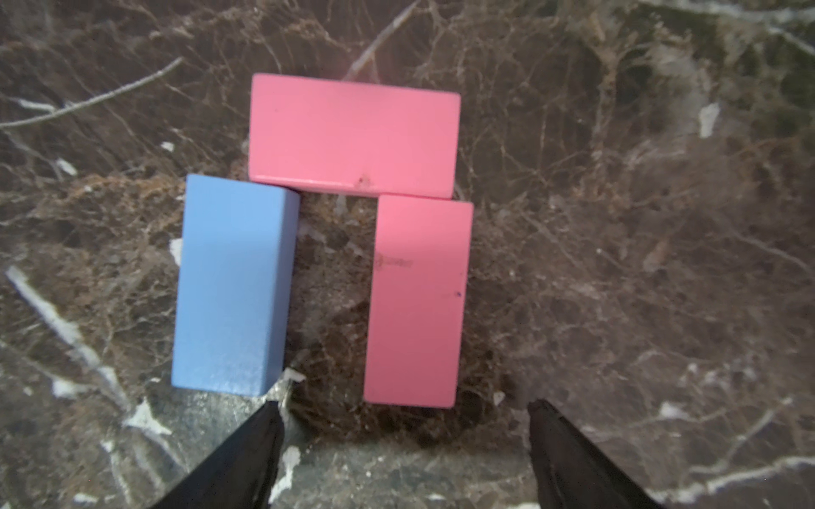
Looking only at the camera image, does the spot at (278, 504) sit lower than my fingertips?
Yes.
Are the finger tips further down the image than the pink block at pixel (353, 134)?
Yes.
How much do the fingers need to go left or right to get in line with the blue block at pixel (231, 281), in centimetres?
Maybe 5 cm to the left.
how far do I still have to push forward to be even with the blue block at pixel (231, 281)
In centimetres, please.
Approx. 1 cm.
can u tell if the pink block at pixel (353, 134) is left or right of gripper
Easy: left.
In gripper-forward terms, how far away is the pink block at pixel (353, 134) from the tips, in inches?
Looks like 1 in.
